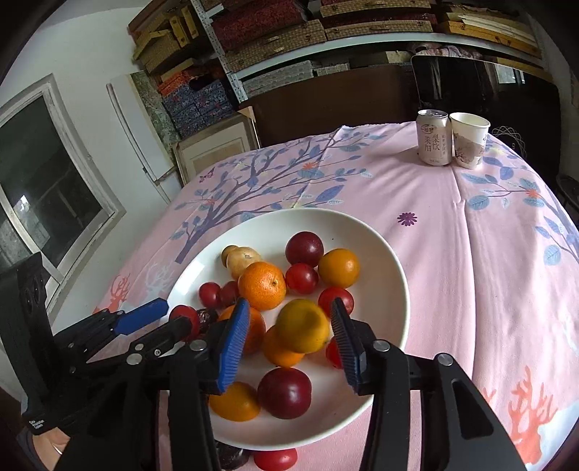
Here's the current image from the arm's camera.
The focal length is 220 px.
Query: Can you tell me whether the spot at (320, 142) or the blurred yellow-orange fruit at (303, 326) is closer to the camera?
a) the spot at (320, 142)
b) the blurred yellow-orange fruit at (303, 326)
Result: b
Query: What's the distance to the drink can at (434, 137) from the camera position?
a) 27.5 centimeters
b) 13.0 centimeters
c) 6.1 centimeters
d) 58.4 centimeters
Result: a
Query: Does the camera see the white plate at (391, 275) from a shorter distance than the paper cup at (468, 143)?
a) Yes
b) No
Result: a
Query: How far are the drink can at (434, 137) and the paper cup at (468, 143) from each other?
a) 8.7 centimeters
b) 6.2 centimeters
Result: b
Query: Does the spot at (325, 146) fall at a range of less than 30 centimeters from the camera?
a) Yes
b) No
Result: b
